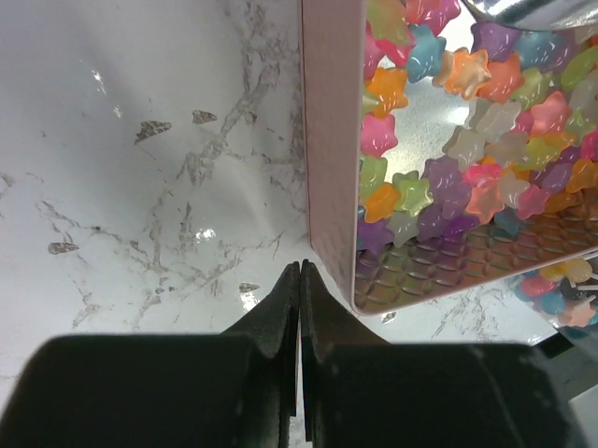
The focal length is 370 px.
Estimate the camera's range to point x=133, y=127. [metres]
0.136 metres from the camera.

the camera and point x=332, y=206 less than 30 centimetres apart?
Yes

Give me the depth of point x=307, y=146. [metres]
Approximately 0.160 metres.

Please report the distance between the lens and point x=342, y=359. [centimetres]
It's about 3.3 centimetres away.

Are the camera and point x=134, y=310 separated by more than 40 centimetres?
No

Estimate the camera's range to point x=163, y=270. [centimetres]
The camera is 17.1 centimetres from point x=163, y=270.

